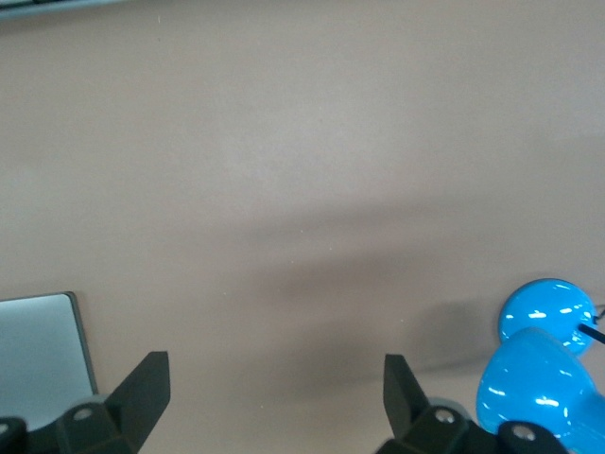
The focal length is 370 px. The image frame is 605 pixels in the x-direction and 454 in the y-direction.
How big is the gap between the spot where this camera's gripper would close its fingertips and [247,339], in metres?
0.416

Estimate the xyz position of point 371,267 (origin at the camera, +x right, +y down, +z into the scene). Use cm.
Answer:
(9.8, 5.7, 54.1)

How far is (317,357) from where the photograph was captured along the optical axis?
0.561 metres

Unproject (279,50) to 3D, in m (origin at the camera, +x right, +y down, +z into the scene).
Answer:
(-0.035, -0.245, 0.502)

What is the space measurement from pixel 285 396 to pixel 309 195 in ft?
1.035

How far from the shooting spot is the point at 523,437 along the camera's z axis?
0.093 metres

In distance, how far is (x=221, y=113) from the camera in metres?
0.514

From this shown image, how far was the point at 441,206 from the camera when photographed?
1.735ft

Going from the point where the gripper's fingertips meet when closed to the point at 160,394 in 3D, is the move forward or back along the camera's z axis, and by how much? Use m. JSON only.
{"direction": "back", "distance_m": 0.023}

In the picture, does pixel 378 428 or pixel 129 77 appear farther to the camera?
pixel 378 428

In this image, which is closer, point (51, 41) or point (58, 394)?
point (51, 41)

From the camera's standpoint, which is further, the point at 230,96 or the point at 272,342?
the point at 272,342

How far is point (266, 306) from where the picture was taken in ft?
1.806

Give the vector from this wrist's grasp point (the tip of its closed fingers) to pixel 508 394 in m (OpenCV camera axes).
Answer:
(0.192, 0.089, 0.160)

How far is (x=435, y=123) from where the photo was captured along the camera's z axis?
513 mm

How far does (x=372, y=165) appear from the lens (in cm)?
52.2

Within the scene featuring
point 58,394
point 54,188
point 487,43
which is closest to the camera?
point 487,43

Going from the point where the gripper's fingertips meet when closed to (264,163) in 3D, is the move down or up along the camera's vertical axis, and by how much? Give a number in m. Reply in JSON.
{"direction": "up", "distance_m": 0.153}

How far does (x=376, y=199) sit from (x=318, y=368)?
10.76 inches

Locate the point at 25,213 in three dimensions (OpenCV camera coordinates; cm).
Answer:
(-41.2, -2.2, 53.5)

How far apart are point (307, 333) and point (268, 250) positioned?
14.1cm

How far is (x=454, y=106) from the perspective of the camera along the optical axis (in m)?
0.510

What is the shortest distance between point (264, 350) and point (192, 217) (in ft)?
0.751

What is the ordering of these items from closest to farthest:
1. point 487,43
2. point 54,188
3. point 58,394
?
1. point 487,43
2. point 54,188
3. point 58,394

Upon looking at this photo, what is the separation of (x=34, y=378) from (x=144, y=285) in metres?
0.231

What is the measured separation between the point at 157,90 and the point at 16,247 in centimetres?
31.7

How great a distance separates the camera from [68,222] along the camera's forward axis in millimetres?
537
